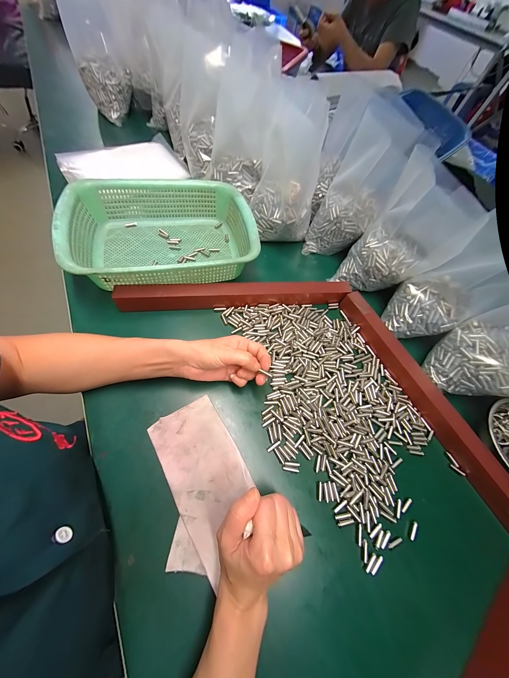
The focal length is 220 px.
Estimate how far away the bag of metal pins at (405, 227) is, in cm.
39.9
